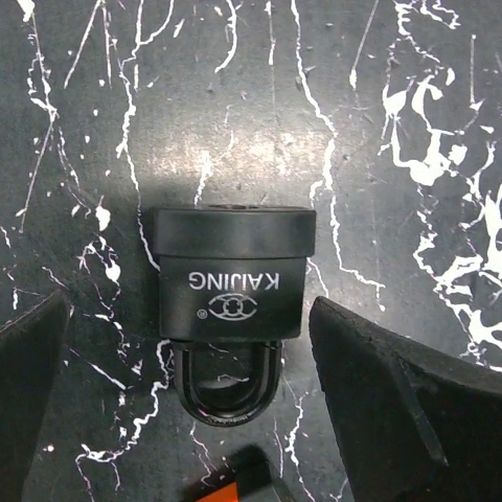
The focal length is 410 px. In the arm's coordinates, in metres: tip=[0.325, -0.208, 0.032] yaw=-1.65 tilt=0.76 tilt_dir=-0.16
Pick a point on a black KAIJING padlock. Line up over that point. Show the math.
Black KAIJING padlock: at (230, 276)
Going straight down, the gripper lands at: (186, 305)
Gap right in the image ≈ 0.015 m
Gap up in the image ≈ 0.012 m
Image right, in the arm's axes = (cos(yaw), sin(yaw)) = (cos(-1.65), sin(-1.65)) = (-0.079, -0.997)
Image up, in the arm's axes = (-sin(yaw), cos(yaw)) = (0.997, -0.079)
Move = gap right · image right + gap up · image up = 0.015 · (-0.079, -0.997) + 0.012 · (0.997, -0.079) = (0.011, -0.016) m
Goal = tip + move = (0.325, -0.208) + (0.011, -0.016) = (0.336, -0.224) m
Distance to move = √(0.011² + (-0.016)²) = 0.019 m
Lined up before moving (within 0.02 m)? 0.019 < 0.02, so yes
